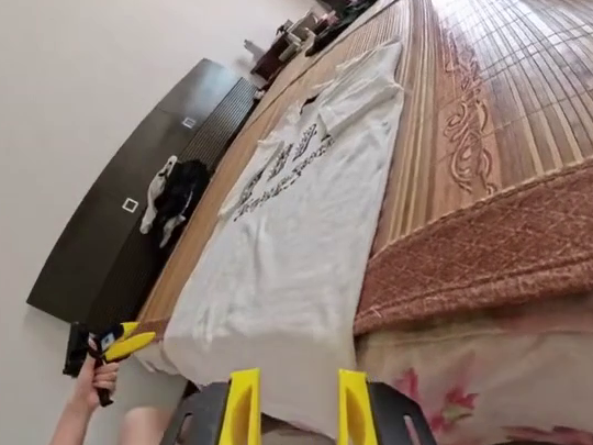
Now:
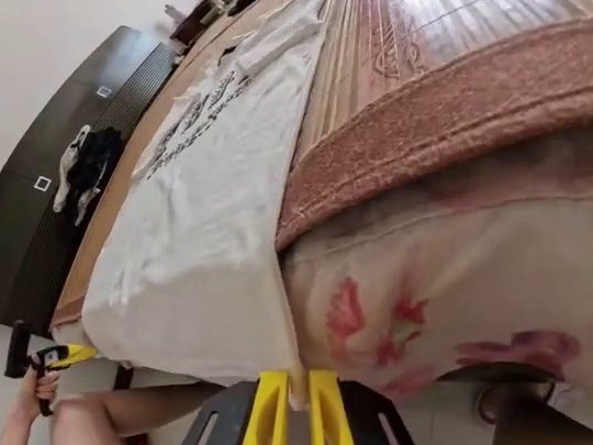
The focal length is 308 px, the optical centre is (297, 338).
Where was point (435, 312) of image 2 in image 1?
[482, 403]
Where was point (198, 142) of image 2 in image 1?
[283, 195]
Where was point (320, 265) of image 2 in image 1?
[388, 352]
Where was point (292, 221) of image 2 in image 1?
[369, 315]
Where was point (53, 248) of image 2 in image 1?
[136, 266]
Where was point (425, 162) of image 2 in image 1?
[483, 298]
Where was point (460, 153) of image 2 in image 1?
[512, 297]
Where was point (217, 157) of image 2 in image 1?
[303, 220]
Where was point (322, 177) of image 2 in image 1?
[397, 281]
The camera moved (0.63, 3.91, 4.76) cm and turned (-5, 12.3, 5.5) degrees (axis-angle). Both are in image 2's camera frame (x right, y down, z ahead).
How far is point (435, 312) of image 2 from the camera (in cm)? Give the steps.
In image 1: (482, 403)
Lens distortion: too large to triangulate
Depth by eye ≈ 20.3 cm
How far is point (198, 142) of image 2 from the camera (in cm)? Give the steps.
In image 1: (283, 195)
Lens distortion: too large to triangulate
Depth by eye ≈ 50.0 cm
